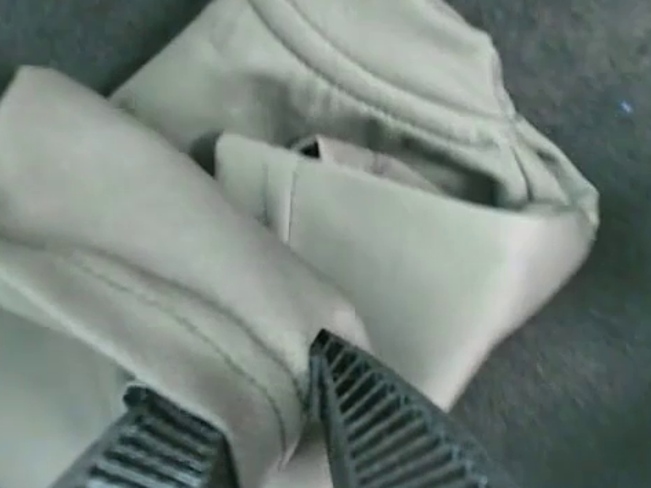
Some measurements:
camera distance: the surface at (x=636, y=182) less than the surface at (x=381, y=432)?
Nope
Check whether the distance from the camera to the surface at (x=603, y=342) is below 8.7 in.
Yep
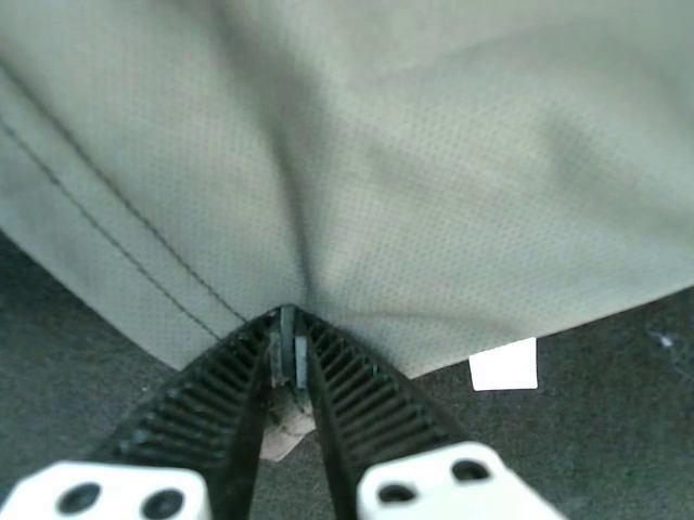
camera distance: the surface at (x=163, y=405) less than the surface at (x=146, y=342)?
Yep
Check whether the distance from the camera to the grey shirt seen at (x=434, y=195) is below 2 in.
Nope
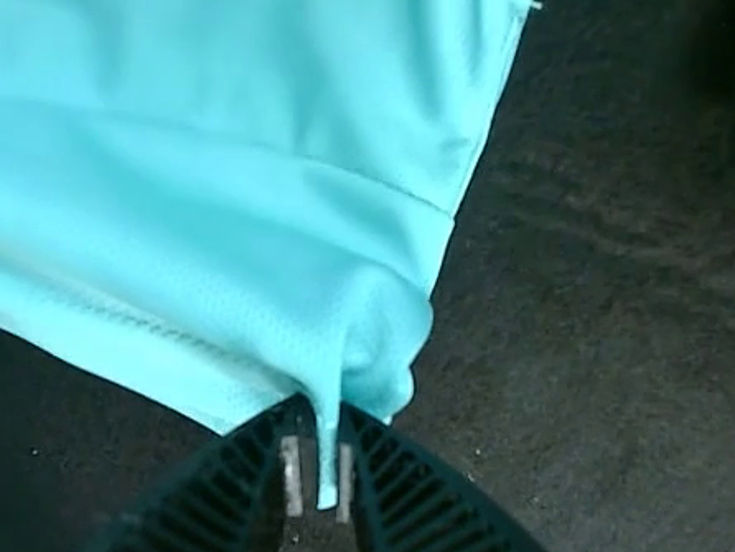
camera distance: the surface at (x=157, y=542) less than the surface at (x=188, y=99)?
Yep
Check whether the distance from the camera to the teal shirt seen at (x=160, y=130) is below 8.8 in.
Yep
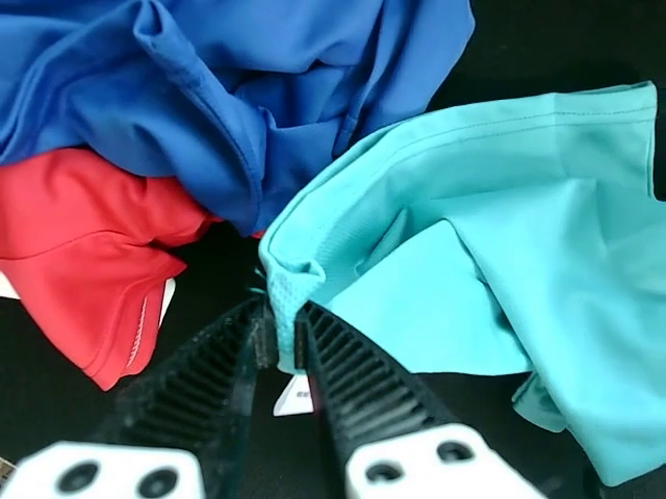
camera distance: the surface at (x=619, y=80) less than the surface at (x=158, y=465)?
Nope
Check whether the distance from the camera to the surface at (x=527, y=56) is below 5 in.
Nope
